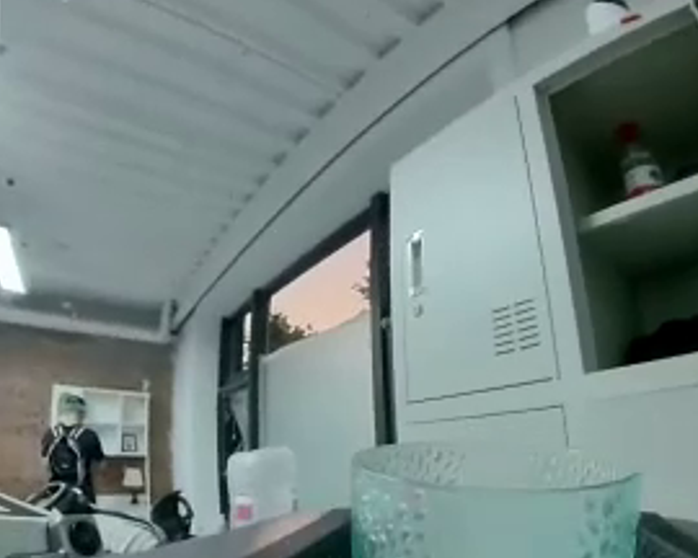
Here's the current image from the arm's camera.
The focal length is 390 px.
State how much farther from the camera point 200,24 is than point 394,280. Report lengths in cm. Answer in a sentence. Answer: Relative to point 394,280, point 200,24 is further back by 91 cm.
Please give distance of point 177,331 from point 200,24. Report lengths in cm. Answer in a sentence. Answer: The actual distance between point 177,331 and point 200,24 is close to 374 cm.
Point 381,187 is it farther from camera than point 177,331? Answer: Nope
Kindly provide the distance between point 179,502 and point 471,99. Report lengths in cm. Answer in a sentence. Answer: Measured in 3D, the distance from point 179,502 to point 471,99 is 231 cm.
